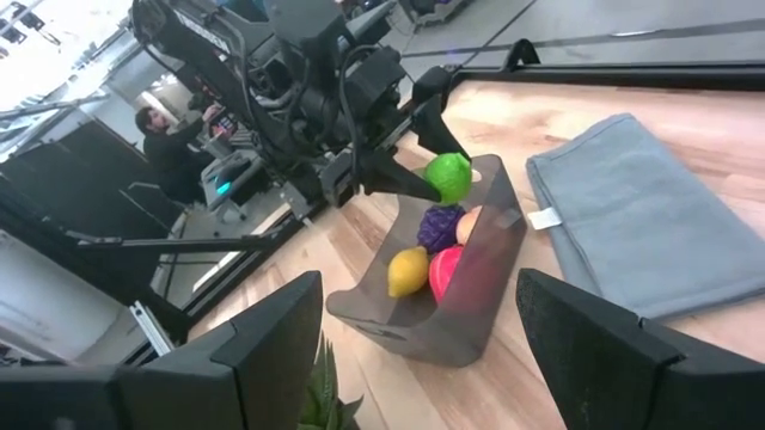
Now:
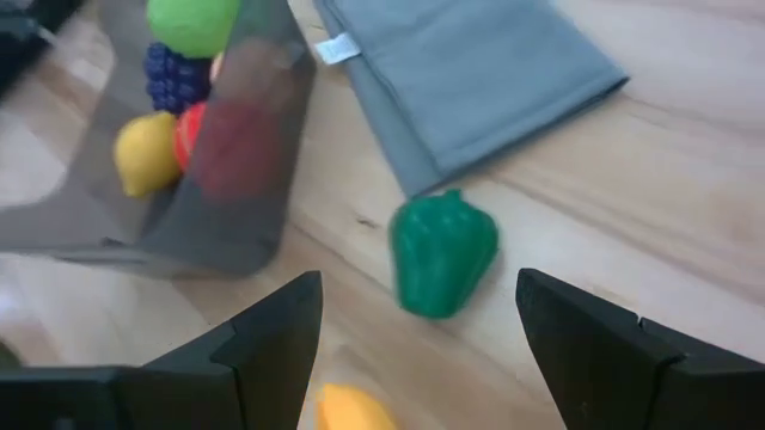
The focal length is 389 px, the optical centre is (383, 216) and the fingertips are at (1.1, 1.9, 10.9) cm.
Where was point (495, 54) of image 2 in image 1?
[672, 241]
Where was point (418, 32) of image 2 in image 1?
[610, 215]
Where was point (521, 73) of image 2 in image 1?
[694, 259]
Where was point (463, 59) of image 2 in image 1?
[644, 240]
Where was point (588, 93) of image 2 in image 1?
[754, 286]
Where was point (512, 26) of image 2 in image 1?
[689, 222]
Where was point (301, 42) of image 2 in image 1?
[518, 210]
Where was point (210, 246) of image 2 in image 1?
[445, 338]
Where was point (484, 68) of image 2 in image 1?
[661, 250]
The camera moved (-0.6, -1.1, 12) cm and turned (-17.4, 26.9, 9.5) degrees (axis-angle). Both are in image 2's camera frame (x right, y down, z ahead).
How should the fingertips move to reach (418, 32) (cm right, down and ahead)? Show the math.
In image 1: (610, 215)
Lens distortion: small
With the camera's turn undone = (610, 215) rotated by (17.4, -26.9, -9.5) degrees = (399, 79)
Disparity in y = 79 − 32 = 47 px
Pixels from centre = 79 − 216 = -137 px
Depth = (focal length × move down − pixels from centre × move ahead) ÷ disparity = (389 × (-1.1) − (-137) × 12) ÷ 47 = (-427.9 − (-1644)) ÷ 47 = 1216.1 ÷ 47 = 25.9 cm
Right of the camera = (x − centre x) × depth ÷ focal length = (418 − 383) × 25.9 ÷ 389 = 2.3 cm
Down from the camera = (y − centre y) × depth ÷ focal length = (32 − 216) × 25.9 ÷ 389 = -12.3 cm
Offset = (right, down, depth) − fingertips = (2.3, -12.3, 25.9) − (1.1, 1.9, 10.9) = (1.2, -14.2, 15.0) cm
Between the fingers? no
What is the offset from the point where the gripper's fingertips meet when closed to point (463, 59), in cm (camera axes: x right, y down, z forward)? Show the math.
In image 1: (644, 240)
Lens distortion: small
With the camera's turn undone = (644, 240) rotated by (17.4, -26.9, -9.5) degrees = (426, 100)
Disparity in y = 100 − 59 = 41 px
Pixels from centre = 100 − 216 = -116 px
Depth = (focal length × move down − pixels from centre × move ahead) ÷ disparity = (389 × (-1.1) − (-116) × 12) ÷ 41 = (-427.9 − (-1392)) ÷ 41 = 964.1 ÷ 41 = 23.5 cm
Right of the camera = (x − centre x) × depth ÷ focal length = (463 − 383) × 23.5 ÷ 389 = 4.8 cm
Down from the camera = (y − centre y) × depth ÷ focal length = (59 − 216) × 23.5 ÷ 389 = -9.5 cm
Offset = (right, down, depth) − fingertips = (4.8, -9.5, 23.5) − (1.1, 1.9, 10.9) = (3.7, -11.4, 12.6) cm
Between the fingers? no
